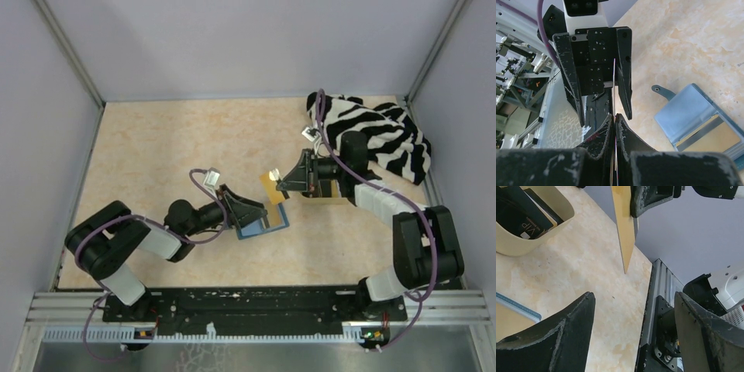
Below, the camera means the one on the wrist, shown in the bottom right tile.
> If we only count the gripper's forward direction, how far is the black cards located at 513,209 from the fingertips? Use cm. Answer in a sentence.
Along where the gripper points, the separation between its tips and the black cards located at 513,209 is 17.7 cm.
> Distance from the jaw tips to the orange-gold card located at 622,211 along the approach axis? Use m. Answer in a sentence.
The forward offset of the orange-gold card located at 622,211 from the gripper's fingertips along the tool axis is 0.034 m.
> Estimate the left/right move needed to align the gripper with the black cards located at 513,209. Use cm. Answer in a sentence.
The left/right displacement of the black cards located at 513,209 relative to the tool tip is 16.8 cm to the left.
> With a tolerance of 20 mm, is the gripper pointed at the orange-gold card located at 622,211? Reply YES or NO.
NO
